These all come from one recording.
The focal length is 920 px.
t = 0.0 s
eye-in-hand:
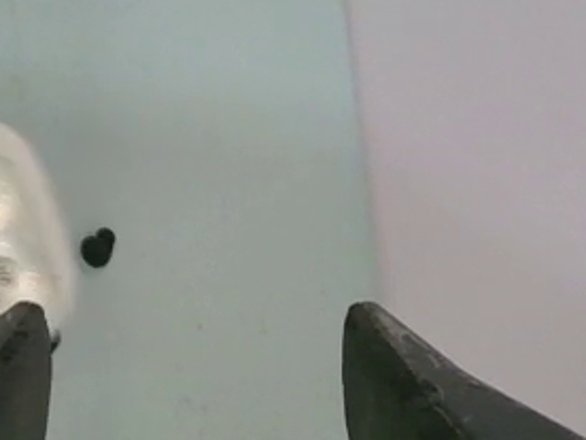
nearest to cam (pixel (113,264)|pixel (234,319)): pixel (113,264)
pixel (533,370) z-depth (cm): 76.0
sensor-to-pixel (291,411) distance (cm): 70.5
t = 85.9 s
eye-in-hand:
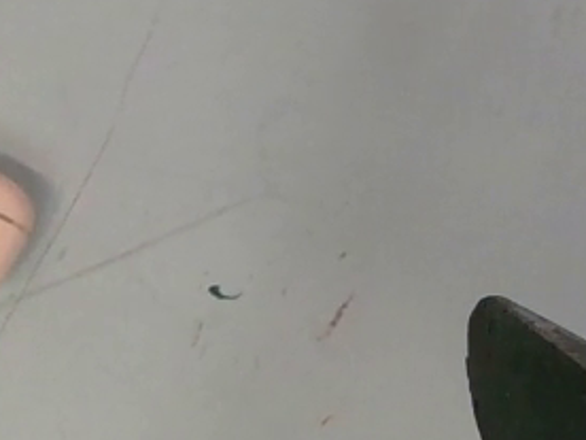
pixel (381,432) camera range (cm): 35.9
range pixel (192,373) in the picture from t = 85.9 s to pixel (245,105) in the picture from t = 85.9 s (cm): 11.1
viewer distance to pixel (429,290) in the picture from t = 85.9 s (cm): 37.5
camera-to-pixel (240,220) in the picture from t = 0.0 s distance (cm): 69.2
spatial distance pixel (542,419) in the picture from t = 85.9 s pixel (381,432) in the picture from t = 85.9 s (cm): 24.5
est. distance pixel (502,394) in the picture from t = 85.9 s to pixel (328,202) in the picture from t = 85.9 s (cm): 24.2
